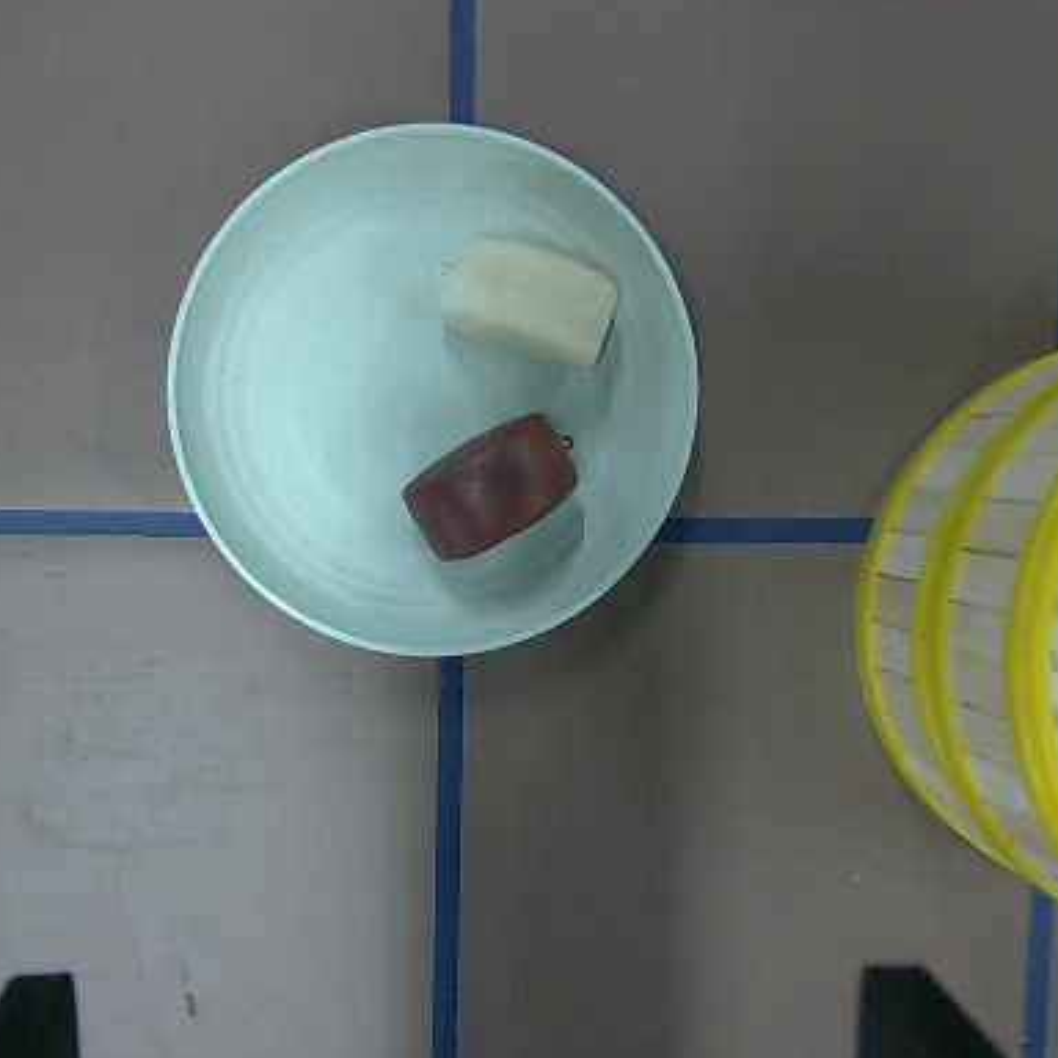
Does the pale green round plate surpass 9 cm in width? Yes.
How far into the scene is the pale green round plate, counting from the camera? I need it in cm. About 49.9 cm.
